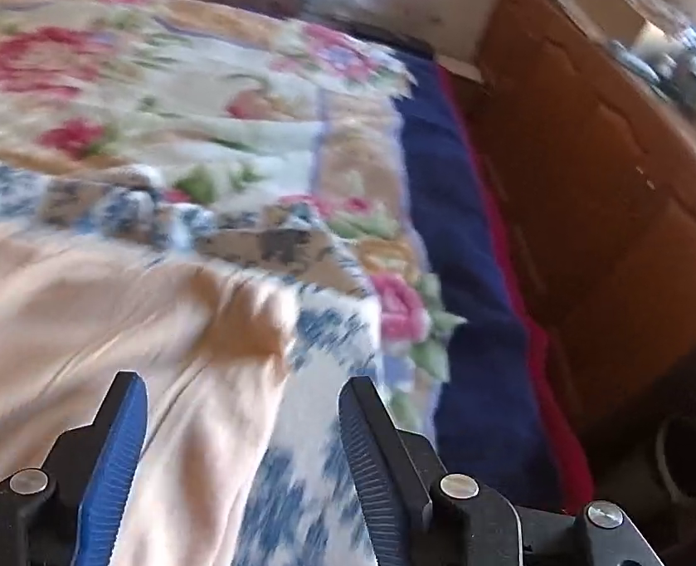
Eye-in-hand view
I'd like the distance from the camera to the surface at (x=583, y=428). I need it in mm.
1144 millimeters

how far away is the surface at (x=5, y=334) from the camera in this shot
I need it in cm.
18.7 centimeters

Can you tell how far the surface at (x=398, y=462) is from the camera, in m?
0.091 meters

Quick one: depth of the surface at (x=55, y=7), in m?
0.897 meters

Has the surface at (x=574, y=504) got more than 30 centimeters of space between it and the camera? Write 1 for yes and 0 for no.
1

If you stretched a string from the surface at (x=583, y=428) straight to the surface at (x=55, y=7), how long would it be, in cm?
160.2 centimeters

